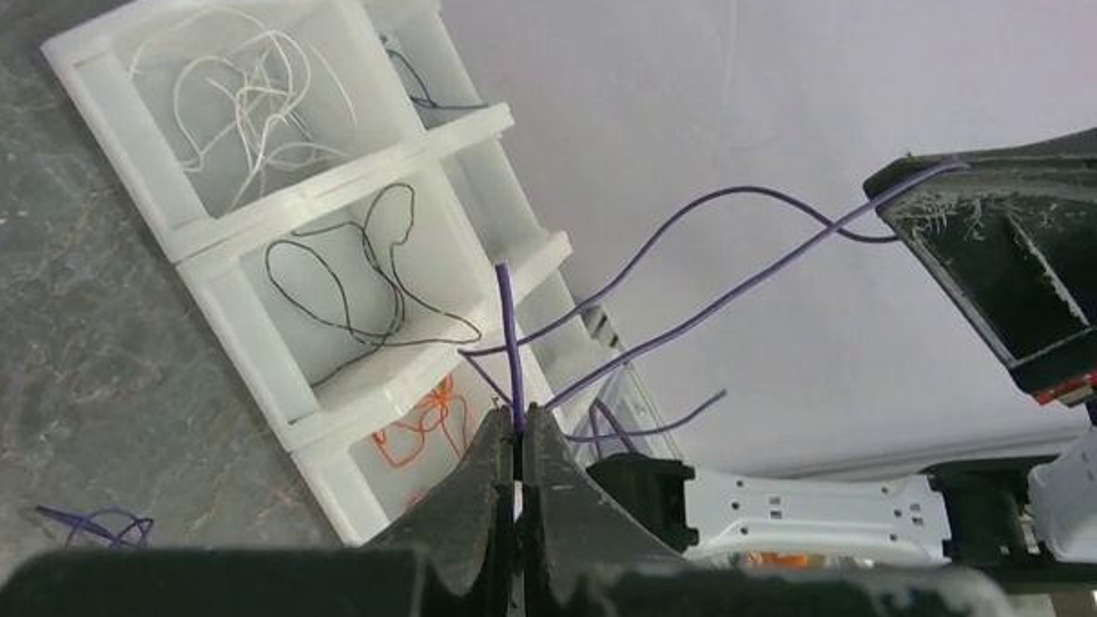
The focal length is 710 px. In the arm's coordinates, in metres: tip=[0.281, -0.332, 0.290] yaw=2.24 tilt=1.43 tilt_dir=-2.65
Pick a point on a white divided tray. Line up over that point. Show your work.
White divided tray: at (296, 131)
Where the gripper would land: (3, 566)
Gap right in the image ≈ 0.090 m
Gap up in the image ≈ 0.307 m
Image right, in the arm's axes = (cos(yaw), sin(yaw)) = (cos(2.24), sin(2.24)) = (-0.620, 0.784)
Image up, in the arm's axes = (-sin(yaw), cos(yaw)) = (-0.784, -0.620)
Move = gap right × image right + gap up × image up = 0.090 × (-0.620, 0.784) + 0.307 × (-0.784, -0.620) = (-0.296, -0.120) m
Goal = tip + move = (0.281, -0.332) + (-0.296, -0.120) = (-0.015, -0.452) m
Length of the move = √((-0.296)² + (-0.120)²) = 0.319 m
Lined up already (within 0.02 m)? 0.319 ≥ 0.02, so no
